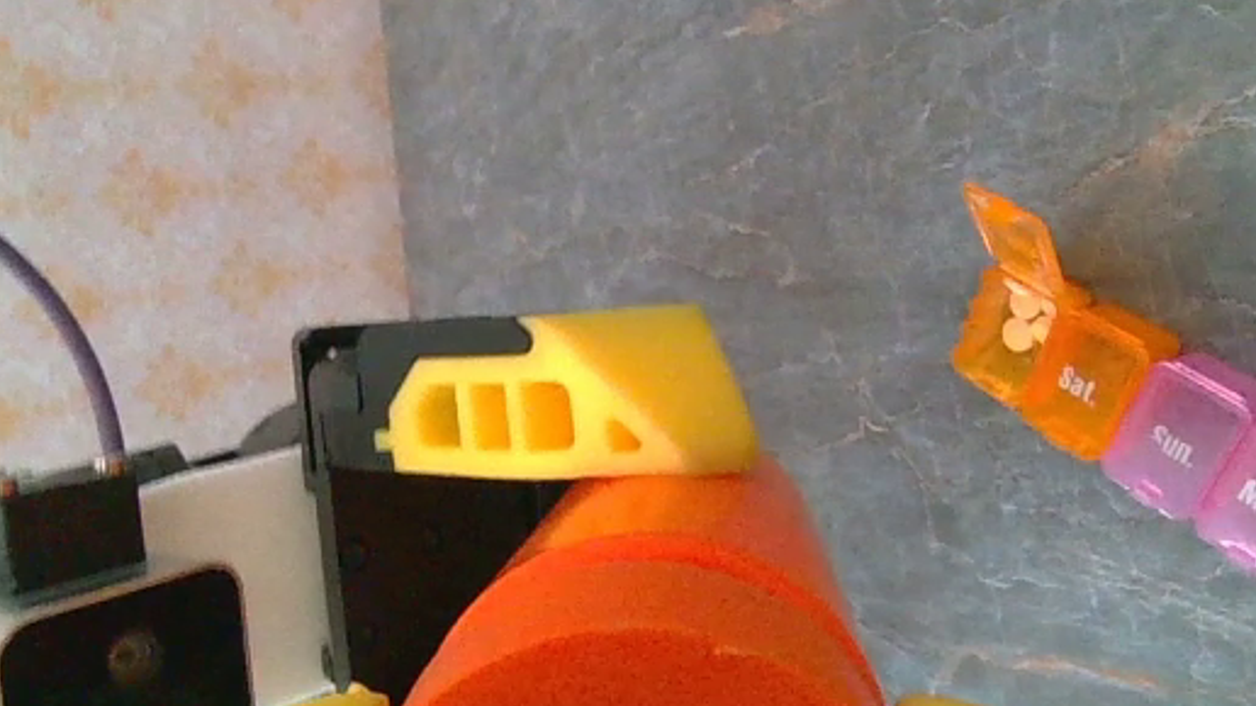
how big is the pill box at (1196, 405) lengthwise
0.04 m.
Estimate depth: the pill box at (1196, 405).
The camera is 0.25 m from the pill box at (1196, 405).
